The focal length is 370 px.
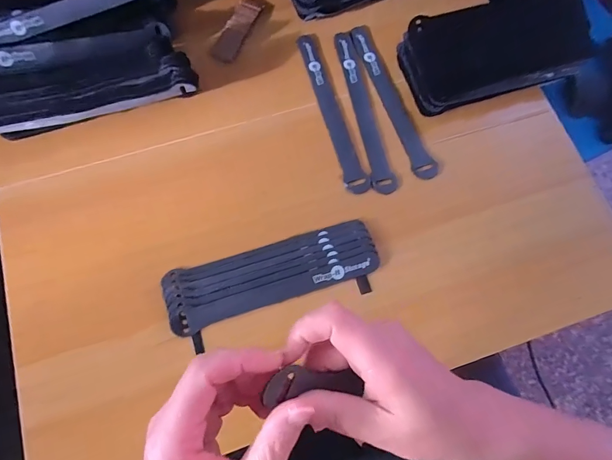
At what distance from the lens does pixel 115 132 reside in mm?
411

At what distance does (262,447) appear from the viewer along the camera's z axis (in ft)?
0.574

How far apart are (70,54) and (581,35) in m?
0.773

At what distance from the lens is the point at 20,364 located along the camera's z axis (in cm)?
31.9

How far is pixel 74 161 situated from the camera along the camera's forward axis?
40.4 cm

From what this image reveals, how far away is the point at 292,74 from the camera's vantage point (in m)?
0.428

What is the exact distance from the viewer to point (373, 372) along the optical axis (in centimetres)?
18.9

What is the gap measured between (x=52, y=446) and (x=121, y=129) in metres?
0.313

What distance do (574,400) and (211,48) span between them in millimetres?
1029

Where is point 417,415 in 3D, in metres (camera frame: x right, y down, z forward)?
(0.056, 0.093, 0.189)

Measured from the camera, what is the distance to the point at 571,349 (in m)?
0.882

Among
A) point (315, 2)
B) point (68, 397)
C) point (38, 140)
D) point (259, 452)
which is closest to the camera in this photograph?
point (259, 452)

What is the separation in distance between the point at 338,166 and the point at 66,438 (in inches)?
13.90

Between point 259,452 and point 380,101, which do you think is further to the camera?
point 380,101

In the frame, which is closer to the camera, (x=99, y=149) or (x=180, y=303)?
(x=180, y=303)

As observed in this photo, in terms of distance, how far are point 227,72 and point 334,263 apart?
25.7 centimetres

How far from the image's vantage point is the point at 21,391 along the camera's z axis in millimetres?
311

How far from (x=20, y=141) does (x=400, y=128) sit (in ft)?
1.350

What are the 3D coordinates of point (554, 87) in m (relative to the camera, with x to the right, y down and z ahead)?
(0.373, -0.214, 0.561)

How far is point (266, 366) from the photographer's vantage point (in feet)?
0.621

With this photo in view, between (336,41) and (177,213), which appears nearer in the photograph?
(177,213)

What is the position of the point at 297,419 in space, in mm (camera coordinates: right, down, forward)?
(-4, 90, 177)

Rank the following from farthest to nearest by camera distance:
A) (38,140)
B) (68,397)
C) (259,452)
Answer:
(38,140)
(68,397)
(259,452)
